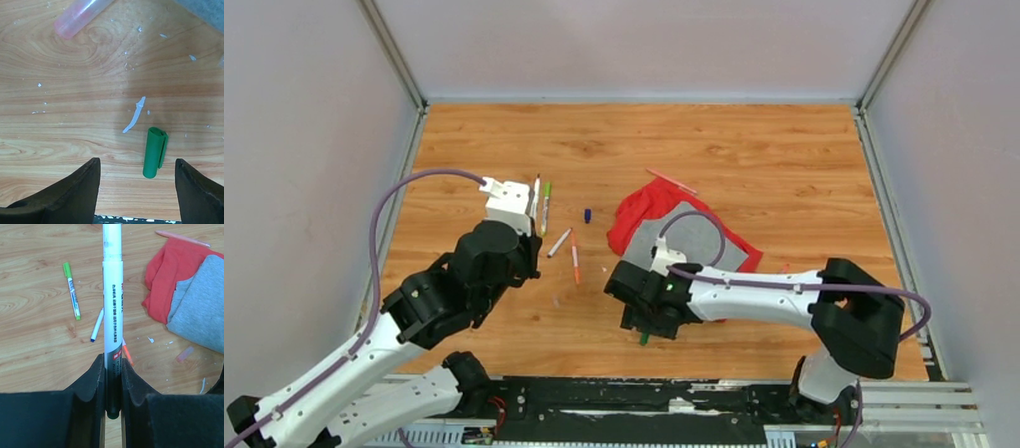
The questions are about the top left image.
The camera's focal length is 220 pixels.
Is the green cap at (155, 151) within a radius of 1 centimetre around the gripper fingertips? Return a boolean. false
